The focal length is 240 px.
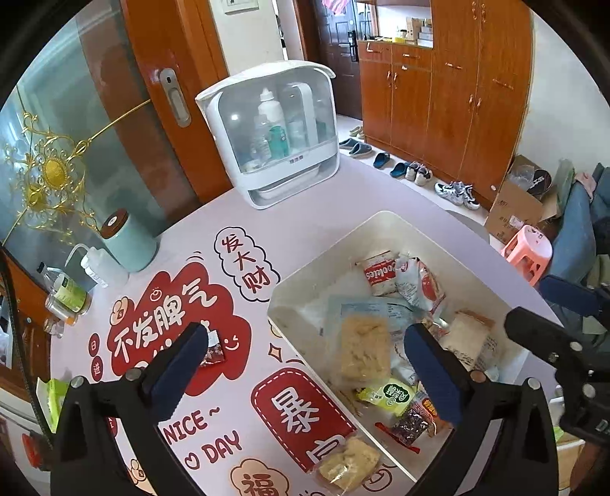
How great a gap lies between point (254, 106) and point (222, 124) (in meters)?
0.085

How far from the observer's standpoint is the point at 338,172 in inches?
22.26

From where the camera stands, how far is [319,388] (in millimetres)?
287

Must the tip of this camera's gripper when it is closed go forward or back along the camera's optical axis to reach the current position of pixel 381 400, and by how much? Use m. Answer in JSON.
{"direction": "forward", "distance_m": 0.096}

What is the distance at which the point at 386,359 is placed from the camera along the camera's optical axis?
24.4 centimetres

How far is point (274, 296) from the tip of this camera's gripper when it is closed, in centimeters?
17.6

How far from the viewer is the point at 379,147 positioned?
6.302 feet

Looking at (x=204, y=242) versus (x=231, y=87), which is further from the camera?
(x=204, y=242)

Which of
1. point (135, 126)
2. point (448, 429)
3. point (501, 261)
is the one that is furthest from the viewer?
point (135, 126)

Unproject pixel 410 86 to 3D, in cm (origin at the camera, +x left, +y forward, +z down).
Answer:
(-78.7, 124.5, -126.4)

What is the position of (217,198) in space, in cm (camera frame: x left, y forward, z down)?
(23.0, 58.4, -16.1)

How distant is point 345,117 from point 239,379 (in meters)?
3.023

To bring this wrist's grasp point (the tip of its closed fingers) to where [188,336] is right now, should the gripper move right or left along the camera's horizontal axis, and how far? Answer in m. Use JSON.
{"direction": "left", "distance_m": 0.050}

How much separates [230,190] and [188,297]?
1.051 feet

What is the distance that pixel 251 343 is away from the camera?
340mm

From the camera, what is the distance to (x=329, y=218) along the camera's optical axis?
0.474 metres

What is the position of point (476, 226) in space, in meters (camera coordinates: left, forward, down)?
(-0.724, 0.780, -0.135)

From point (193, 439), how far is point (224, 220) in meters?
0.456

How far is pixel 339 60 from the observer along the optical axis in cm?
200.7

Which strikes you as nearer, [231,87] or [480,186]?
[231,87]

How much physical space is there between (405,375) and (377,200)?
1.203ft

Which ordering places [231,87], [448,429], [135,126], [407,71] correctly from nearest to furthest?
[448,429], [231,87], [135,126], [407,71]

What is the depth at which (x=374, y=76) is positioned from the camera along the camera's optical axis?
1.419 m

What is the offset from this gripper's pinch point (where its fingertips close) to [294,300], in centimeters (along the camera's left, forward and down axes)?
(1.2, 20.7, 2.6)

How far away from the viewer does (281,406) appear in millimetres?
276

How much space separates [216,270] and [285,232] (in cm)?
15.8

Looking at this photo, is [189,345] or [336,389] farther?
[336,389]
